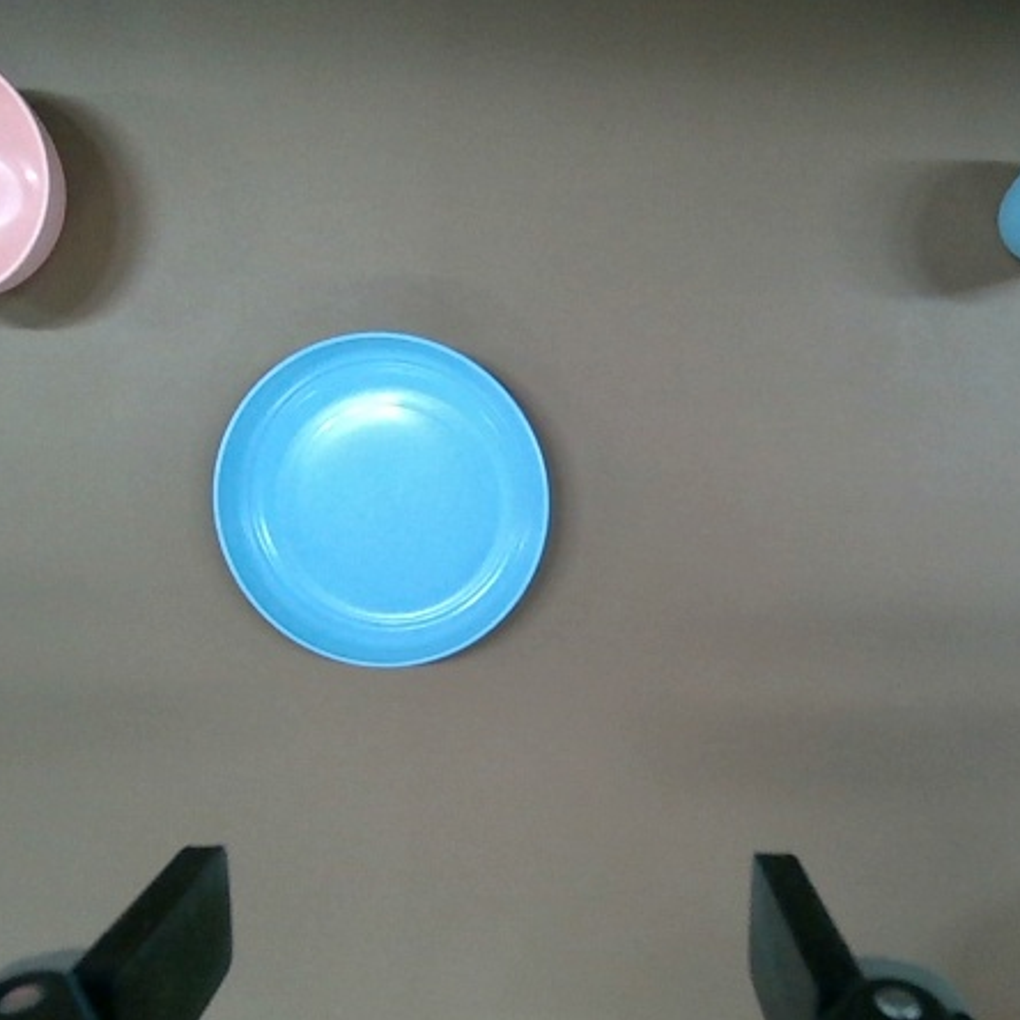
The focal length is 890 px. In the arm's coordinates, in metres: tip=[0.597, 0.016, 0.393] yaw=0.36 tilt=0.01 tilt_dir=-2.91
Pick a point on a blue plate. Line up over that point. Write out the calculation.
Blue plate: pixel (380, 472)
Spot straight below the gripper: (541, 574)
Offset right in the image ≈ -0.097 m
Offset up in the image ≈ 0.064 m
Image right, in the arm's axes = (cos(yaw), sin(yaw)) = (cos(0.36), sin(0.36)) = (0.936, 0.352)
Image up, in the arm's axes = (-sin(yaw), cos(yaw)) = (-0.352, 0.936)
Move = offset right × image right + offset up × image up = -0.097 × (0.936, 0.352) + 0.064 × (-0.352, 0.936) = (-0.113, 0.026) m
Goal = tip + move = (0.597, 0.016) + (-0.113, 0.026) = (0.484, 0.042) m
Length of the move = √((-0.113)² + 0.026²) = 0.116 m
Lined up before the move (within 0.02 m)? 0.116 ≥ 0.02, so no
